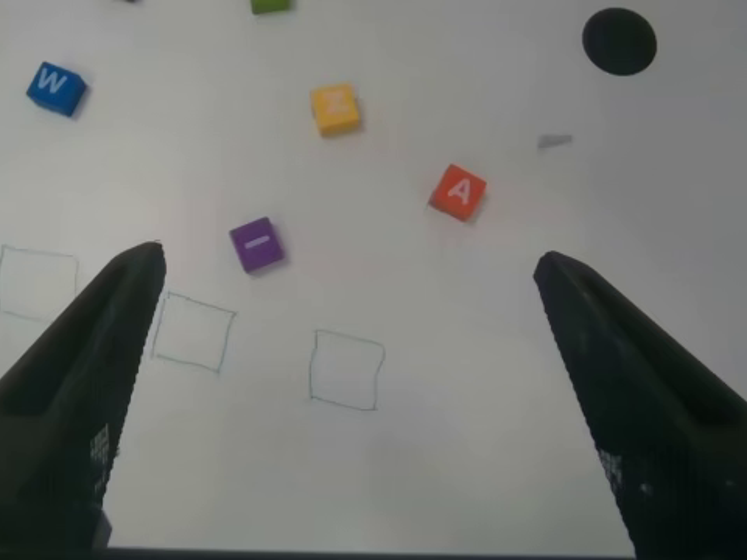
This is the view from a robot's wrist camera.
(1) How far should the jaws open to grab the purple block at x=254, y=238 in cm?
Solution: 2.9
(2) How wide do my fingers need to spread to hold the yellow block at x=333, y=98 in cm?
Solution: 2.9
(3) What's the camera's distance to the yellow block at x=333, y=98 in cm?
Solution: 36.8
